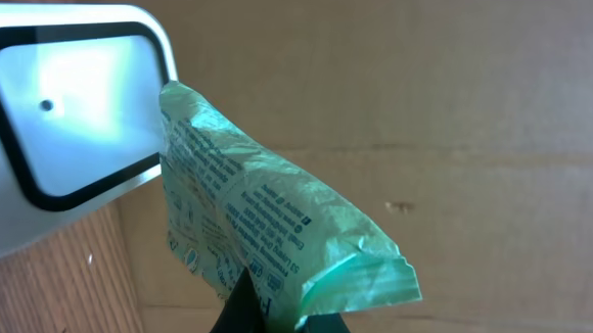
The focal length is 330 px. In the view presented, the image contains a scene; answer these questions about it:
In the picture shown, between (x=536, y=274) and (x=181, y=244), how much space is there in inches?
9.96

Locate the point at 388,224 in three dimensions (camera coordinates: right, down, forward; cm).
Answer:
(6.7, 4.3, 24.7)

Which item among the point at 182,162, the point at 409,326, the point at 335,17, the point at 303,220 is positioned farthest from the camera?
the point at 409,326

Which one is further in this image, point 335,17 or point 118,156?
point 335,17

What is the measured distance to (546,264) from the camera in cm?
23.8

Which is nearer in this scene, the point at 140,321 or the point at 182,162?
the point at 182,162

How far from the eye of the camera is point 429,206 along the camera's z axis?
0.24 m

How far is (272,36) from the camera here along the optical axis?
225 millimetres

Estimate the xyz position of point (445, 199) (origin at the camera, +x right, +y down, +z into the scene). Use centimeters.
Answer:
(10.5, 2.3, 23.6)

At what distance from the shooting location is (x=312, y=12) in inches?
8.58

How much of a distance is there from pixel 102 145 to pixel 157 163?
0.03 m

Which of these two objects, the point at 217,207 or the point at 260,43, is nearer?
the point at 217,207

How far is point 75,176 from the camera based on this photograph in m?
0.14

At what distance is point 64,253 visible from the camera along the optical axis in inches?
8.25

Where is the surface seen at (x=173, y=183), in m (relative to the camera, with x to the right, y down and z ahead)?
(-0.040, 0.005, 0.107)

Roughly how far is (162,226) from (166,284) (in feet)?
0.19

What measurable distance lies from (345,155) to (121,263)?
0.20 meters

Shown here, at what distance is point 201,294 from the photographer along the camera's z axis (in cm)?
28.8

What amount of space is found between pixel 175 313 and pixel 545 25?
354 millimetres

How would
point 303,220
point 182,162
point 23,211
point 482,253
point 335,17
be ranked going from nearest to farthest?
point 303,220 < point 182,162 < point 23,211 < point 335,17 < point 482,253

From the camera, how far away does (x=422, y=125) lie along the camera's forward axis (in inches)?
8.88

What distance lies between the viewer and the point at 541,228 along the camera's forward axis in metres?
0.23

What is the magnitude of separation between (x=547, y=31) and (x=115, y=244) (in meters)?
0.33
